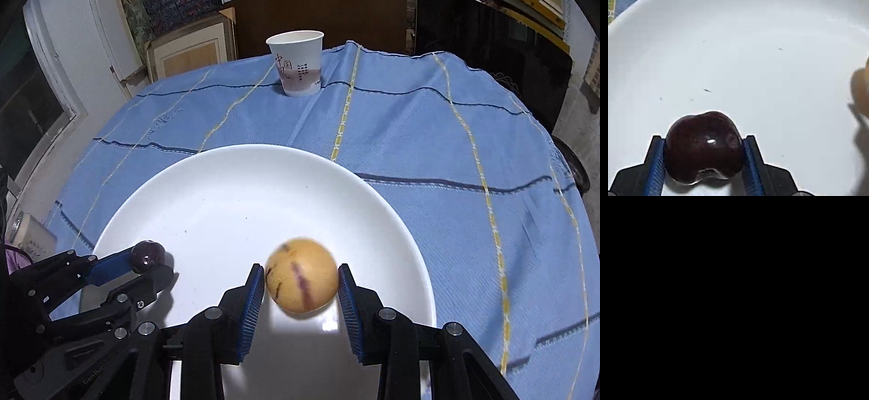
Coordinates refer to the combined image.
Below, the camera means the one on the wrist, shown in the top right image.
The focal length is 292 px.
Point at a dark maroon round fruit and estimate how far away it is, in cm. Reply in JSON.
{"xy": [702, 152], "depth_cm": 10.6}
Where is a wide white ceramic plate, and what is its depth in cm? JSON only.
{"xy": [729, 44], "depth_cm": 16.5}
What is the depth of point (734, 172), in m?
0.109
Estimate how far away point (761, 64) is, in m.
0.163
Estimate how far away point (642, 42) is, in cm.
14.3
